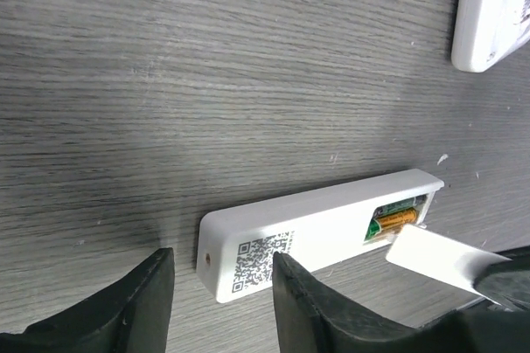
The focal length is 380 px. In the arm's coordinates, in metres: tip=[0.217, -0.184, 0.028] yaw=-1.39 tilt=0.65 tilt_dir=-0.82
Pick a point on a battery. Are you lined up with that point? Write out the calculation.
Battery: pixel (389, 222)
Where the gripper would land, going straight down: (220, 257)
Gap right in the picture ≈ 0.103 m
Gap up in the picture ≈ -0.016 m (measured parallel to the ground, though from here the point appears above the landing spot)
Picture right, in the arm's axes = (cos(yaw), sin(yaw)) = (cos(-1.39), sin(-1.39)) = (0.180, -0.984)
Picture up, in the arm's axes = (-sin(yaw), cos(yaw)) = (0.984, 0.180)
Move = gap right × picture right + gap up × picture up = 0.103 × (0.180, -0.984) + (-0.016) × (0.984, 0.180) = (0.003, -0.104) m
Goal = tip + move = (0.217, -0.184) + (0.003, -0.104) = (0.220, -0.288) m
Length of the move = √(0.003² + (-0.104)²) = 0.104 m
Lined up (within 0.02 m)? 0.104 ≥ 0.02, so no
